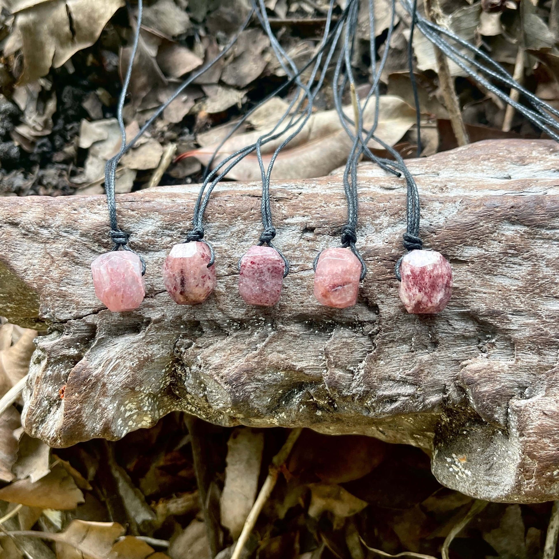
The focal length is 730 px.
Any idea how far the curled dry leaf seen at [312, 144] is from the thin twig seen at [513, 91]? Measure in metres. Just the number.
0.083
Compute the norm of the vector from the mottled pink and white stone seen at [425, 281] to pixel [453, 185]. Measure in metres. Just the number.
0.039
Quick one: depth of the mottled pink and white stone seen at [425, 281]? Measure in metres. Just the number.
0.203
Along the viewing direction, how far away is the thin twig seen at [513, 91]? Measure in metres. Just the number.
0.286
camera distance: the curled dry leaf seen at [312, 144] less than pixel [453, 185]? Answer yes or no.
No.
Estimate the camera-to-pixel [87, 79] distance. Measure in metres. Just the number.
0.298
